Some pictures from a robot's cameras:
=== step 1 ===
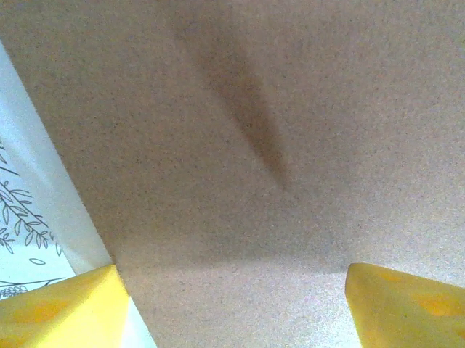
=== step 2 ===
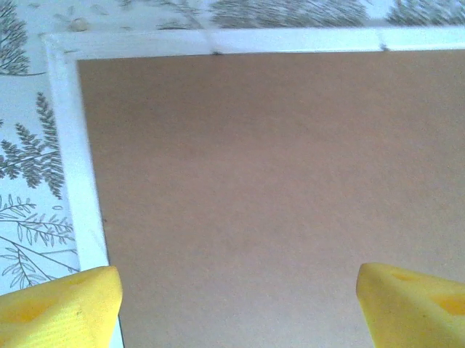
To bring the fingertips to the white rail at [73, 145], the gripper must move 9.8cm left, 1.5cm up and 8.8cm forward.
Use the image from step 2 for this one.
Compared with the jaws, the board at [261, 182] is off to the right.
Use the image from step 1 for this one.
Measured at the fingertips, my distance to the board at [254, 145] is 4.4cm.
